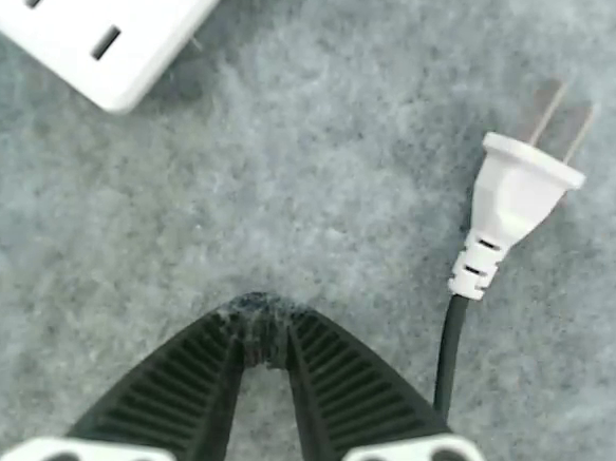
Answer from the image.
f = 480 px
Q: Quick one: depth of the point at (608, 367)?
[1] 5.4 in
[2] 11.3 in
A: [1] 5.4 in
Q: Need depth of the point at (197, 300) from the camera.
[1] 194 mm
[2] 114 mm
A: [2] 114 mm
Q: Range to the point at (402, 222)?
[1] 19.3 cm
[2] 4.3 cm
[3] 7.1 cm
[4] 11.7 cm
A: [4] 11.7 cm
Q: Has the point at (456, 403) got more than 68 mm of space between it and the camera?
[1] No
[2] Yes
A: [2] Yes
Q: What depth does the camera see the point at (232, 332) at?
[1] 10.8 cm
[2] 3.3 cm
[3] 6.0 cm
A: [1] 10.8 cm
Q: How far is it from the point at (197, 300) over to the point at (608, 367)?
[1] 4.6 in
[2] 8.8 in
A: [1] 4.6 in
